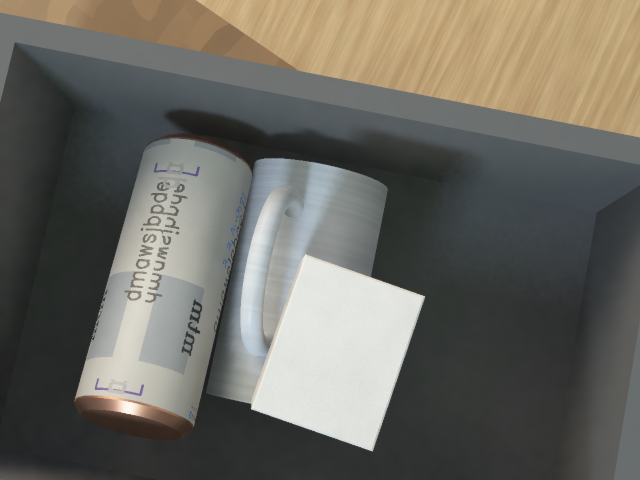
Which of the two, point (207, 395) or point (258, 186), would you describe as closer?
point (258, 186)

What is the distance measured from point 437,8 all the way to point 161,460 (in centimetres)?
27.6

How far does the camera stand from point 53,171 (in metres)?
0.579

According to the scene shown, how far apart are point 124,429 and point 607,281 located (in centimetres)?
23.3

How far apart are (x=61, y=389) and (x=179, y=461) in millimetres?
70

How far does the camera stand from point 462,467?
57.1 cm

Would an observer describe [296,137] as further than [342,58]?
No

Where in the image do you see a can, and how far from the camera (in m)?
(165, 289), 0.495 m

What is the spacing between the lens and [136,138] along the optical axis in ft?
1.946

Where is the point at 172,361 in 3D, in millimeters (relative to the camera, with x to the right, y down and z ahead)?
(-63, 52, 486)

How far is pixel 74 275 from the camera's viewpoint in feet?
1.916

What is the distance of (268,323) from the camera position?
1.692ft

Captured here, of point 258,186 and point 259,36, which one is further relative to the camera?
point 259,36

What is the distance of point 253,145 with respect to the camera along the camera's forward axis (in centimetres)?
59.3

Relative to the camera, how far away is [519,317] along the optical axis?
1.907ft

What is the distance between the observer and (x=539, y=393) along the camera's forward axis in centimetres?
57.6

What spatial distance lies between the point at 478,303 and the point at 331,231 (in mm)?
104

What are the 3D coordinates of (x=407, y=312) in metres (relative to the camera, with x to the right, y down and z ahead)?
(0.035, 0.029, 0.449)
